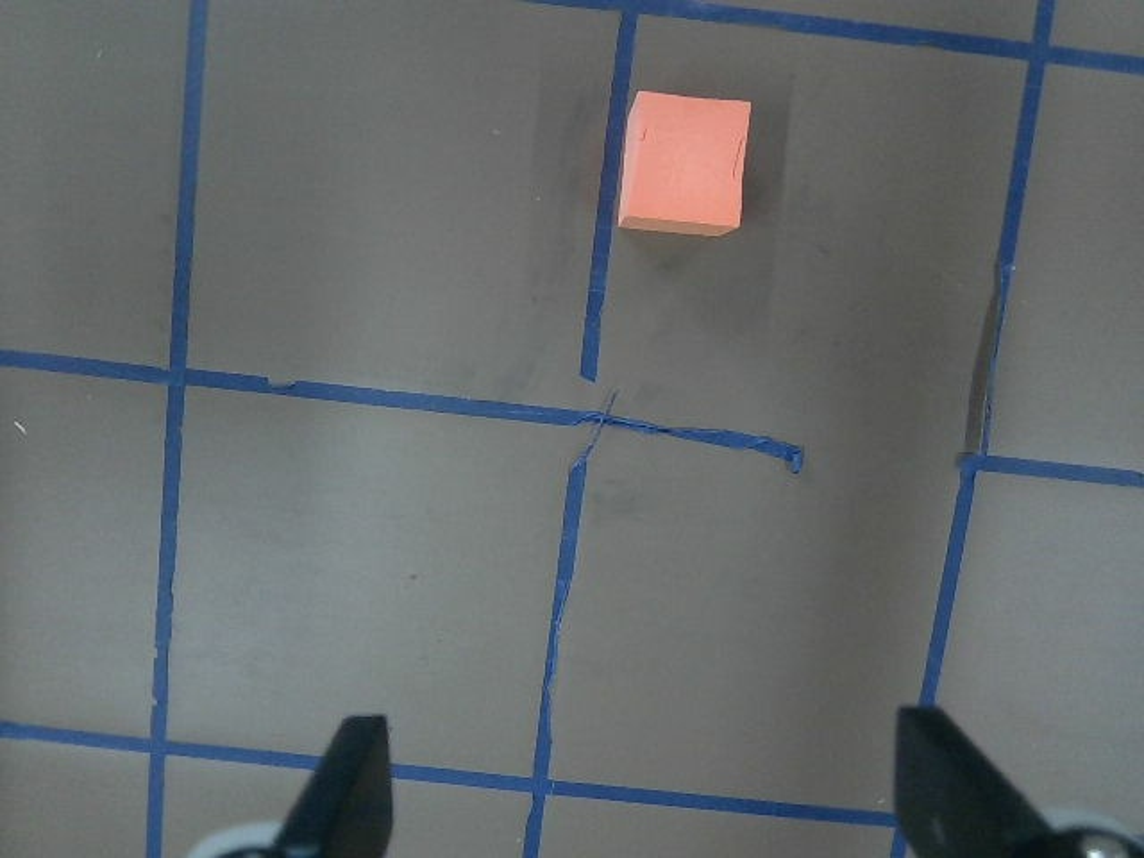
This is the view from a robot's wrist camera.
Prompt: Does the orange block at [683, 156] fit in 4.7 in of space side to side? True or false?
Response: true

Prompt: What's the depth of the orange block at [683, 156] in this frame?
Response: about 16.7 in

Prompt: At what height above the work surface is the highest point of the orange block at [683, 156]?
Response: about 2.4 in

